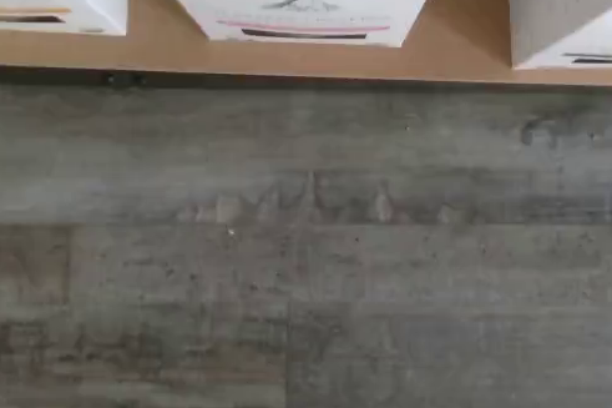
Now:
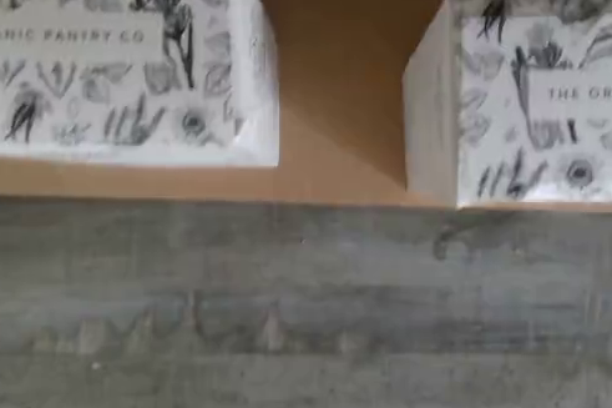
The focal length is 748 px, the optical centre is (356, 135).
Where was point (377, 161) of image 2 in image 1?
[485, 44]
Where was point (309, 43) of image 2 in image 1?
out of view
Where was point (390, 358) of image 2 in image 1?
[484, 228]
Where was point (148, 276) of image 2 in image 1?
[274, 157]
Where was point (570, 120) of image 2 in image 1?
out of view
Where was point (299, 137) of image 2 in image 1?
[419, 24]
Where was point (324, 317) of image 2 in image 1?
[427, 193]
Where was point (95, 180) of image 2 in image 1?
[247, 59]
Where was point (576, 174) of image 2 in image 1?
out of view
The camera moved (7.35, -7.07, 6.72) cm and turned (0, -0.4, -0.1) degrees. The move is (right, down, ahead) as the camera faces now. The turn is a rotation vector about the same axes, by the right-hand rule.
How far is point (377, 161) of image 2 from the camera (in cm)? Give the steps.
Same point in image 1: (485, 44)
Lens distortion: small
Without the rotation = (485, 44) rotated by (0, 0.4, 0.1) degrees = (491, 44)
Disparity in y = 44 − 161 = -117 px
Pixels from centre = 44 − 135 = -91 px
Depth = (focal length × move down − pixels from centre × move ahead) / disparity = (748 × (-7.07) − (-91) × 6.72) / (-117) = (-5288.36 − (-611.52)) / (-117) = -4676.84 / (-117) = 40.0 cm
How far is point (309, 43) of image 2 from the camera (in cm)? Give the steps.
Same point in image 1: out of view, so can't triangulate
Depth by eye ≈ 40.6 cm
